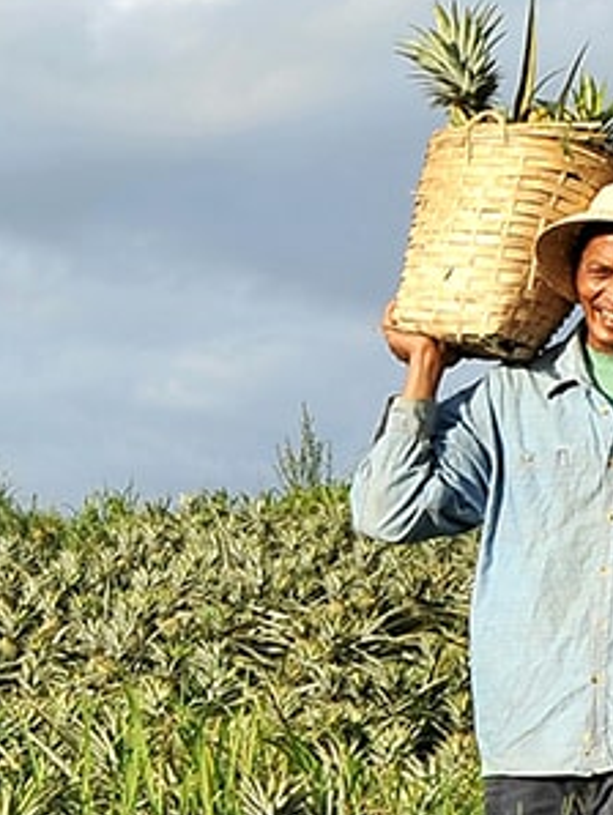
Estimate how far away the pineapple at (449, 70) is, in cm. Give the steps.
Opposite edges: (452, 0), (452, 124)
Real size ≈ 30.0 cm
Apparent size = 124 − 0 = 124 px
Focal length ≈ 2590 px
Depth = focal length × real size / apparent size = 2590 × 30.0 / 124 = 626.6 cm
